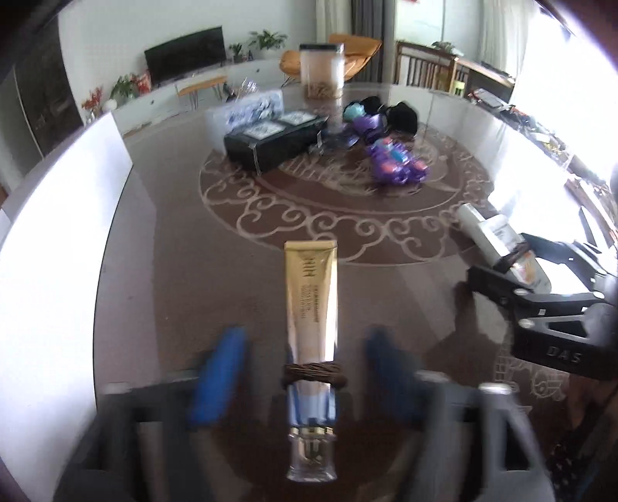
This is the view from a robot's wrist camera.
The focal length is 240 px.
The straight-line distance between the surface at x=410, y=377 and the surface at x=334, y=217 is 13.0 cm.
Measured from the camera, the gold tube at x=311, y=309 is 9.9 cm away.
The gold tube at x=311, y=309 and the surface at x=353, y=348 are 4.2 cm apart.
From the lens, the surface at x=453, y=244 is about 15.9 cm away.
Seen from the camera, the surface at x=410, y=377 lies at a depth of 7.2 cm.
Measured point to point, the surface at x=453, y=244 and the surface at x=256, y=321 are 15.5 cm apart.
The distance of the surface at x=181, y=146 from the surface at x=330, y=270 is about 31.3 cm.
